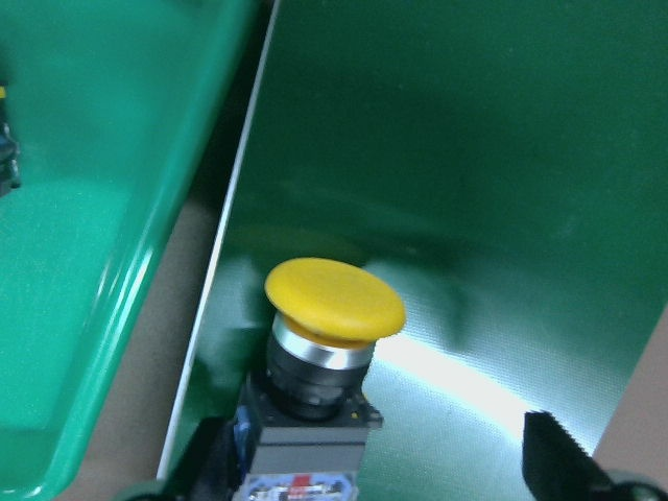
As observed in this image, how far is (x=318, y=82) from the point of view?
5.09 inches

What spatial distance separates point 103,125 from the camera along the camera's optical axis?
188mm

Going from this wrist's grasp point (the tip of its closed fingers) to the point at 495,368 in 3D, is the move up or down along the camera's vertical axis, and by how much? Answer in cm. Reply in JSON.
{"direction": "up", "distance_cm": 1.8}

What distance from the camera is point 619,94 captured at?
140mm

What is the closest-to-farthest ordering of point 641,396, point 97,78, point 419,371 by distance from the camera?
1. point 419,371
2. point 97,78
3. point 641,396

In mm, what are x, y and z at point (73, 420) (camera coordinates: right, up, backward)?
(-107, -69, -198)

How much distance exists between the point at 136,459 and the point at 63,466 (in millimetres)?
39

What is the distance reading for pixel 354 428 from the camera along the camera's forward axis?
13.2 cm

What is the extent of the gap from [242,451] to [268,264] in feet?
0.173

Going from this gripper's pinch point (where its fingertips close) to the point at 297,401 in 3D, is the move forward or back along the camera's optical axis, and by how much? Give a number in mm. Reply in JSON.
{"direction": "back", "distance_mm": 28}

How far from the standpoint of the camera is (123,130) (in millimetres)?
189

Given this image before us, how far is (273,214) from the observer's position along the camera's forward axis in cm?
13.8

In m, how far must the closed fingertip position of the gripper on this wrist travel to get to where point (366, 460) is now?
0.015

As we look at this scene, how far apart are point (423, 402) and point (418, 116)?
3.63 inches

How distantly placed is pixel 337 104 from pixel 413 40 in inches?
1.04

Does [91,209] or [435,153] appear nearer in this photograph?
[435,153]

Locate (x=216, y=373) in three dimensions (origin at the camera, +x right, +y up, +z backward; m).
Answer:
(-0.037, -0.038, -0.149)

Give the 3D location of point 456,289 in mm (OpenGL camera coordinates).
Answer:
(38, -12, -151)

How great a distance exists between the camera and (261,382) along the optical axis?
138 millimetres

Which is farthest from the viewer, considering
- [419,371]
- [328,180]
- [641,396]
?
[641,396]

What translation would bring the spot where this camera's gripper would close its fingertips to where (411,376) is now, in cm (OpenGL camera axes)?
(1.3, 1.7, 0.2)

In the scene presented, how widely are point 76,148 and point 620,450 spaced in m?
0.317

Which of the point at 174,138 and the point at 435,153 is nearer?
the point at 435,153

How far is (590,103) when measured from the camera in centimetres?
14.0

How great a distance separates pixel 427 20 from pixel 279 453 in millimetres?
121

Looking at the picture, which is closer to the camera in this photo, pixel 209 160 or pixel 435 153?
pixel 435 153

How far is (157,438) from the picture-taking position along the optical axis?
23.2 centimetres
